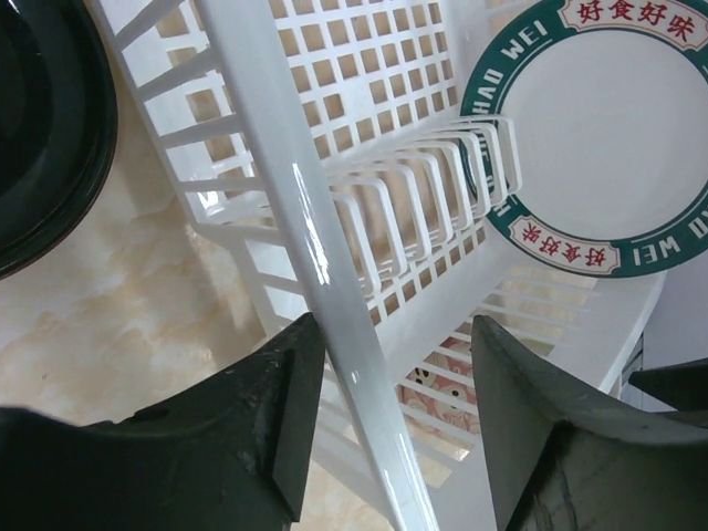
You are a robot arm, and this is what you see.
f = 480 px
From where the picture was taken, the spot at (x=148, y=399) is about 10 inches away.
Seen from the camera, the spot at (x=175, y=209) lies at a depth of 10 inches.
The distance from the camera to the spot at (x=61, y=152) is 8 inches.
